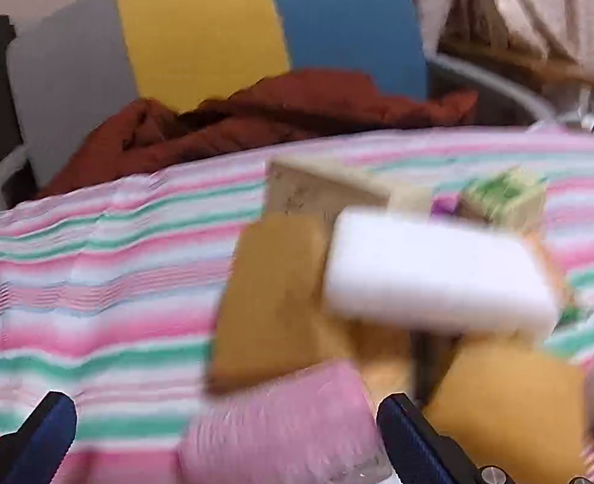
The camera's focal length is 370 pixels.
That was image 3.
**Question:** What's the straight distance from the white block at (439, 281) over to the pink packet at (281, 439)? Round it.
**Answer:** 8 centimeters

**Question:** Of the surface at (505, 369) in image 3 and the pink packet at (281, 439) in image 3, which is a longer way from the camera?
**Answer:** The surface at (505, 369) in image 3

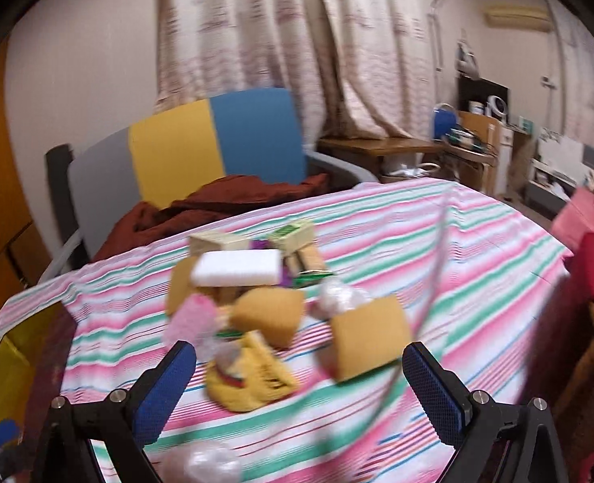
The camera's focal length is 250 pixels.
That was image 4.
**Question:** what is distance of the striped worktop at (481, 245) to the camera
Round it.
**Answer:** 35 centimeters

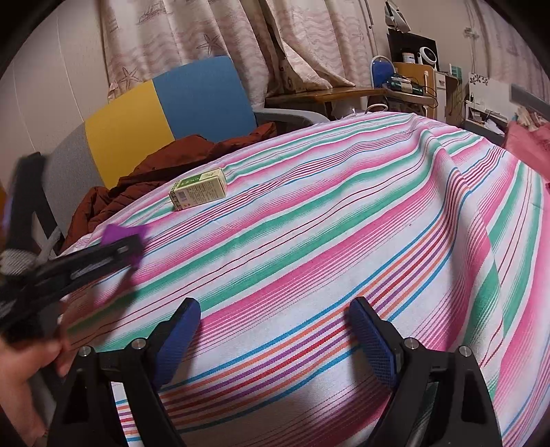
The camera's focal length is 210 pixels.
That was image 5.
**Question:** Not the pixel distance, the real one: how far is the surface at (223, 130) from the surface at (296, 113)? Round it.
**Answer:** 37 centimeters

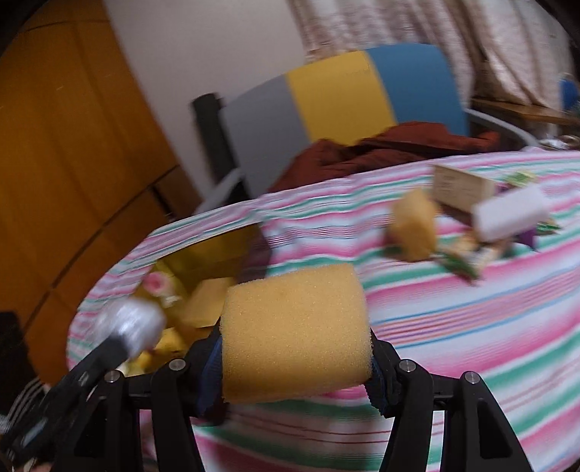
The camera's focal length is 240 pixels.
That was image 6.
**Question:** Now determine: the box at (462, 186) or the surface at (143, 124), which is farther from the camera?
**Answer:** The surface at (143, 124)

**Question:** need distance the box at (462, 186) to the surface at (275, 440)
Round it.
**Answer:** 35 centimeters

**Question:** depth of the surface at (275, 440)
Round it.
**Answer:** 14 centimeters

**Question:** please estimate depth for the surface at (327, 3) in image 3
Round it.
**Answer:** 81 centimeters

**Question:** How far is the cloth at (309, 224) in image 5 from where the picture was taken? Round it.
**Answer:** 18 centimeters

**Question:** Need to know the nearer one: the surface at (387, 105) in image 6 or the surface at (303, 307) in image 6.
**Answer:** The surface at (303, 307) in image 6

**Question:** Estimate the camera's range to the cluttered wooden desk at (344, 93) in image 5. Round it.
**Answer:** 74 centimeters

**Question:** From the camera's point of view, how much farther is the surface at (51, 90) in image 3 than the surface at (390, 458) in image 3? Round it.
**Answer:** 70 centimeters

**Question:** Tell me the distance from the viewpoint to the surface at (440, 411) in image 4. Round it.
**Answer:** 6 centimeters

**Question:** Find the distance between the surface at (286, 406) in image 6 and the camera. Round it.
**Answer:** 16 centimeters

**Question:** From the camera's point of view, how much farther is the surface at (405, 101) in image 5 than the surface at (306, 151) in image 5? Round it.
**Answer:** 81 centimeters

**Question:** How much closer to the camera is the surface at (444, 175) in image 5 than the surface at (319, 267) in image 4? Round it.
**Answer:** 17 centimeters

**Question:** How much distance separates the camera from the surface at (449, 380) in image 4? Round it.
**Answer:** 7 centimeters

